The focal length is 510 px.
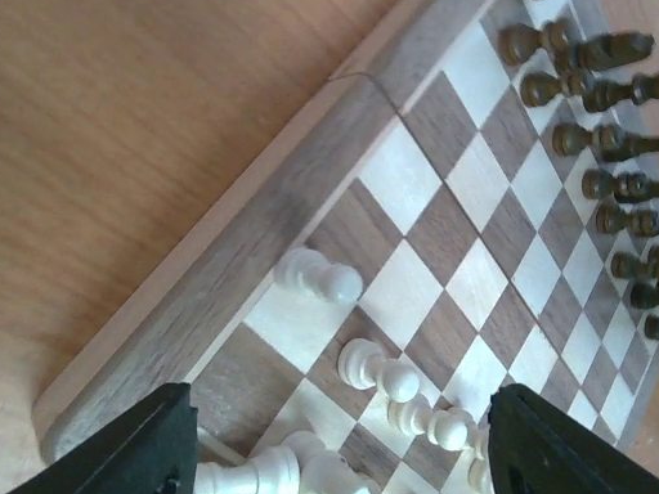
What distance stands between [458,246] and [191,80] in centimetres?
11.6

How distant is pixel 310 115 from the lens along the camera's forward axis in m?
0.17

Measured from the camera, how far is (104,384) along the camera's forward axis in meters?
0.13

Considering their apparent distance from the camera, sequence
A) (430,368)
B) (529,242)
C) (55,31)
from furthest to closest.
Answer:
(529,242), (430,368), (55,31)

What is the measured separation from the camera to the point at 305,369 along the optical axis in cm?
16.3

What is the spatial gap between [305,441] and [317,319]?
3.8 centimetres

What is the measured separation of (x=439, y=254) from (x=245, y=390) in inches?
3.49

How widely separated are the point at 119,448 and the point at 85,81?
0.11 m

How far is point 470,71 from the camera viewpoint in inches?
7.63

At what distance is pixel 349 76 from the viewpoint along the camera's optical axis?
0.560ft

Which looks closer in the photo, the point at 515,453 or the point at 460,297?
the point at 515,453

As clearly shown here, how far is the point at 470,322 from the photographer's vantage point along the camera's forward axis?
0.21 m

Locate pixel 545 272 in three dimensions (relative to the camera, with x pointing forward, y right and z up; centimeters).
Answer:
(23.6, 10.2, -1.2)

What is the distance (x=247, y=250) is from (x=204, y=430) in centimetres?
5.3

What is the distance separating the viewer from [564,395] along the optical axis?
10.11 inches

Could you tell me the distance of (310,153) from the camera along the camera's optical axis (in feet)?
0.51

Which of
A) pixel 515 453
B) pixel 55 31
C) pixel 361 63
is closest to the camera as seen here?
pixel 515 453

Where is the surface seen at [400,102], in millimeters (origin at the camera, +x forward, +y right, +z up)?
(174, 25, 51)

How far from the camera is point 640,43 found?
19.9 centimetres

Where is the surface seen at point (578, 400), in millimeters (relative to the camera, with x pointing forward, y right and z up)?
(266, 132, -82)

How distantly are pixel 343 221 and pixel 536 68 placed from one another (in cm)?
12.4

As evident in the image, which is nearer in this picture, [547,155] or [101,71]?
[101,71]

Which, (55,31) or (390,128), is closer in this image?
(55,31)
